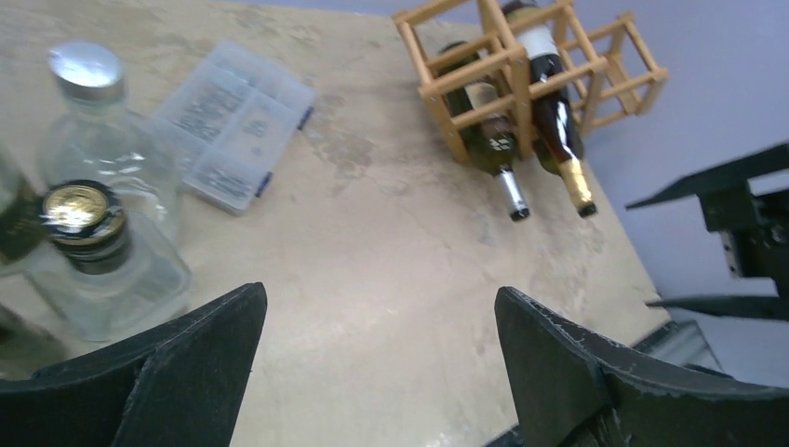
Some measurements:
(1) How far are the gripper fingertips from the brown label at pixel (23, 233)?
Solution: That's about 347 millimetres.
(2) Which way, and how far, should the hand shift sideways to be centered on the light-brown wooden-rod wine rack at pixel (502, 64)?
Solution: Looks like 124 millimetres to the right.
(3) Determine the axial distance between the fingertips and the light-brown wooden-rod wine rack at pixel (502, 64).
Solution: Around 357 millimetres to go.
